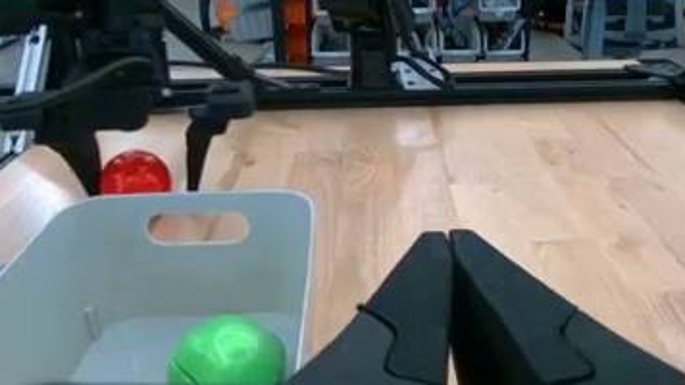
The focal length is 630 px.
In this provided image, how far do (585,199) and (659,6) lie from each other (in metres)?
2.804

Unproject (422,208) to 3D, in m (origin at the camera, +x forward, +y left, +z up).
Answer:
(0.502, -0.065, -0.013)

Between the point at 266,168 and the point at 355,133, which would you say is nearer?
the point at 266,168

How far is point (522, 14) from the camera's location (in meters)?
2.218

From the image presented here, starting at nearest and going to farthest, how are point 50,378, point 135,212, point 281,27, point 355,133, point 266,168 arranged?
point 50,378 < point 135,212 < point 266,168 < point 355,133 < point 281,27

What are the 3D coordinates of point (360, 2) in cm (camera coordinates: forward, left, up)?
(65.7, -2.0, 20.4)

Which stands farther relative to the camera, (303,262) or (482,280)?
(303,262)

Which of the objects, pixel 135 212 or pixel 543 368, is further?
pixel 135 212

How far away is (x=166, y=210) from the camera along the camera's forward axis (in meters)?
0.364

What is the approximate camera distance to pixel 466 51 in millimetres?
2300

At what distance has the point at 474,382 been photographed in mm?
83

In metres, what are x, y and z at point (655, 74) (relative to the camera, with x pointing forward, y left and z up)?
(0.731, -0.385, 0.145)

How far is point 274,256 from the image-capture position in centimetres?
37.0

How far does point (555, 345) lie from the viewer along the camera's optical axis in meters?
0.065

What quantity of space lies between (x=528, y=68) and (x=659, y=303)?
48.7 cm

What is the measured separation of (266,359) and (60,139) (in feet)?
0.838

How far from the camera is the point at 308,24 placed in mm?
2452

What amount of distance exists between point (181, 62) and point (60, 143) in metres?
0.416

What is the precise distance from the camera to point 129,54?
0.435 meters

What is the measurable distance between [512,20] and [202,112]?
6.505 feet

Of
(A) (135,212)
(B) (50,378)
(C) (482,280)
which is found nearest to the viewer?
(C) (482,280)

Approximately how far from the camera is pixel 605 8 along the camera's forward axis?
268.0 centimetres

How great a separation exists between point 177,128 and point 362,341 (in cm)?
65.6
